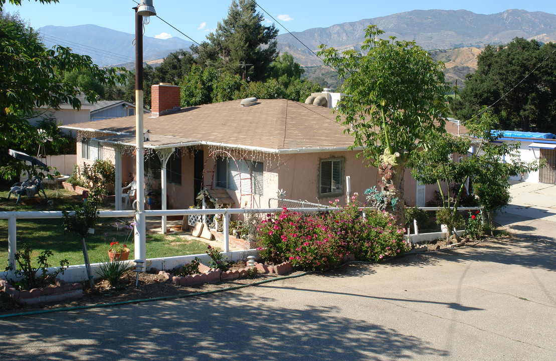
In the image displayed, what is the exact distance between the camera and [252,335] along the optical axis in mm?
5066

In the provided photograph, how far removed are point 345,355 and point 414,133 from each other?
20.3 feet

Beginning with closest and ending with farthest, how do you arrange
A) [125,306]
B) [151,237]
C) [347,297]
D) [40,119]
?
[125,306] < [347,297] < [151,237] < [40,119]

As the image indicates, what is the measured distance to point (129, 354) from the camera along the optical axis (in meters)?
4.36

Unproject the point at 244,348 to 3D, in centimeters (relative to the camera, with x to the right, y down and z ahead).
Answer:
(-36, 180, 473)

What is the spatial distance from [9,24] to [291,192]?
726 cm

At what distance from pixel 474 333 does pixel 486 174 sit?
24.4ft

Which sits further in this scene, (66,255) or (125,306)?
(66,255)

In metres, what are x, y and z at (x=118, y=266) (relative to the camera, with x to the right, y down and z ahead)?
(-2.34, 1.26, 6.45)

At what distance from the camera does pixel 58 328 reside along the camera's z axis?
480cm

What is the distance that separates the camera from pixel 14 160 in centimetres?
897

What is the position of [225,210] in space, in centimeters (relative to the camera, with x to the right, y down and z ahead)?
(-95, 55, 790)

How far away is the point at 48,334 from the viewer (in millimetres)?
4625

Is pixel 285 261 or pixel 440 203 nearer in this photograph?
pixel 285 261

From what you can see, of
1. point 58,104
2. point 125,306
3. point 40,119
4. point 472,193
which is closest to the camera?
point 125,306

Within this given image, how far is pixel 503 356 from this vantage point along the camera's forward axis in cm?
503

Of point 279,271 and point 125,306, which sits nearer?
point 125,306

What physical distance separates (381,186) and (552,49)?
31920mm

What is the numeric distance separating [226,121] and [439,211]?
7.28m

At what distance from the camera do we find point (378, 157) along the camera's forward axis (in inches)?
411

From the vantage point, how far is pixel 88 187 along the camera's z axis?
1711 centimetres

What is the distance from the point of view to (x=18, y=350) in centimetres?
421

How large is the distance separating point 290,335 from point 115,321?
6.71 ft
